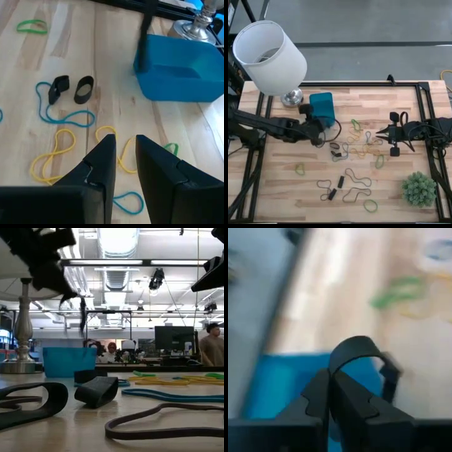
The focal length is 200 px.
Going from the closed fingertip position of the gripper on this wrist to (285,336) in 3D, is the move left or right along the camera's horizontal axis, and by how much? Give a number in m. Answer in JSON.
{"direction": "left", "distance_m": 0.108}

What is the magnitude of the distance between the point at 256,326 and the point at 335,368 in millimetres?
2013

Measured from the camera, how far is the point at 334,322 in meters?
0.355

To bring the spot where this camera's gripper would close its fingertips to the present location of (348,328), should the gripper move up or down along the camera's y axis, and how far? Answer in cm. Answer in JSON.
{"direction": "up", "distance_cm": 3.9}

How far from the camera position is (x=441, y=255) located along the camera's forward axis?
302mm

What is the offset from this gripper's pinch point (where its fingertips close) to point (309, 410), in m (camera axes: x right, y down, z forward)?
(-0.004, 0.002, -0.048)

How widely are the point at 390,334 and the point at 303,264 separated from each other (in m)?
0.291

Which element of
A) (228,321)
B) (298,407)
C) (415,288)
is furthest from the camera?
(228,321)

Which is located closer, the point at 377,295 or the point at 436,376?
the point at 436,376

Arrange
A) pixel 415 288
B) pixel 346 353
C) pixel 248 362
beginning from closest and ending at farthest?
1. pixel 346 353
2. pixel 415 288
3. pixel 248 362

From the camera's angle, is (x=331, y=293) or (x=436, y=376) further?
(x=331, y=293)

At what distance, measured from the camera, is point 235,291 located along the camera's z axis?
2.473 metres

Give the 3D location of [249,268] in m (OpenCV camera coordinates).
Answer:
(-1.185, -0.944, 2.504)

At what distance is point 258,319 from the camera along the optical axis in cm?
196.3

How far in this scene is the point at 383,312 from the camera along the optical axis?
0.315 m

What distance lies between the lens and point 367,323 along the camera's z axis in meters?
0.321

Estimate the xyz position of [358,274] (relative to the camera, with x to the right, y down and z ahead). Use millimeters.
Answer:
(31, -116, 368)

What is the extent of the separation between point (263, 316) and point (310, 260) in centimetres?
164.2

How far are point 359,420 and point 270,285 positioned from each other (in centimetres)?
224.1

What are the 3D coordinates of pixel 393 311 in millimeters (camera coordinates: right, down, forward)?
(77, -42, 307)

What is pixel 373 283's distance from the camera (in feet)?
1.128

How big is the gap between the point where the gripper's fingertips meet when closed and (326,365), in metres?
0.182

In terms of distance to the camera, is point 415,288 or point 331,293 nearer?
point 415,288

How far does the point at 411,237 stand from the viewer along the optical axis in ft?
1.114

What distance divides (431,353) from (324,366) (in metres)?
0.141

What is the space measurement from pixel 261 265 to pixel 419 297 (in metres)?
2.470

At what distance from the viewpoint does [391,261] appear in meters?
0.342
